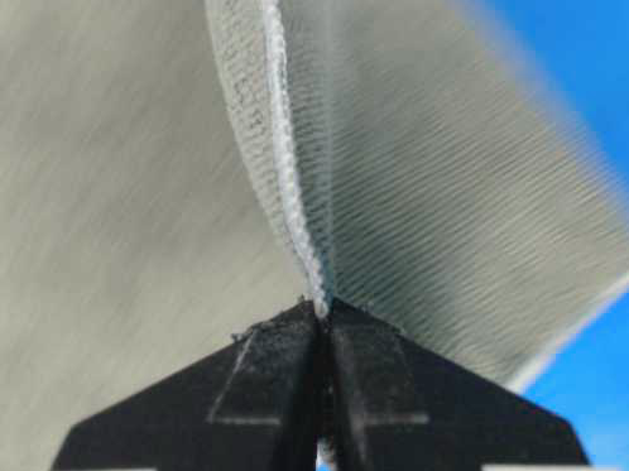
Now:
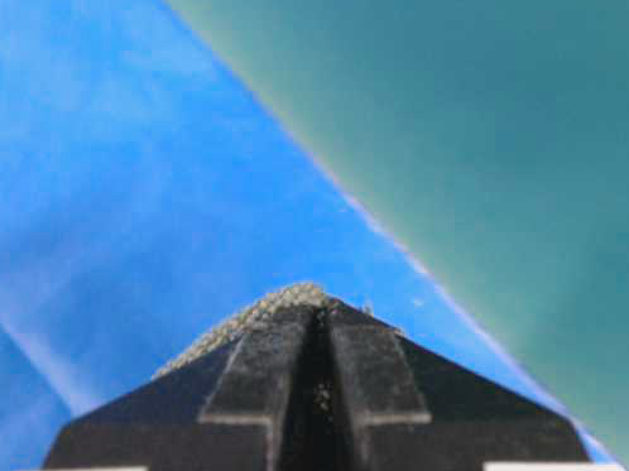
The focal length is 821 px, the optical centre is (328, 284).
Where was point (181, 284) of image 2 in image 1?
out of view
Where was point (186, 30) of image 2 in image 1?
out of view
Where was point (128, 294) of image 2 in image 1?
out of view
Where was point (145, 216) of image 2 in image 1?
out of view
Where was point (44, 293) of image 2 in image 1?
out of view
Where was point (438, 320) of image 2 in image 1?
out of view
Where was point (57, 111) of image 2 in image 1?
out of view
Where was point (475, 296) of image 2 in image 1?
out of view
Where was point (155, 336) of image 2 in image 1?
out of view
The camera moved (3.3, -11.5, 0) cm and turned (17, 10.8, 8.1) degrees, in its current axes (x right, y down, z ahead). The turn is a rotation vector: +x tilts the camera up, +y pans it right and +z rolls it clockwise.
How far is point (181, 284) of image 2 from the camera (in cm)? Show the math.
In image 1: out of view, so can't triangulate
Estimated depth ≈ 36.3 cm
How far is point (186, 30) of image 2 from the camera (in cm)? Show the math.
In image 1: out of view, so can't triangulate
Estimated depth ≈ 40.4 cm
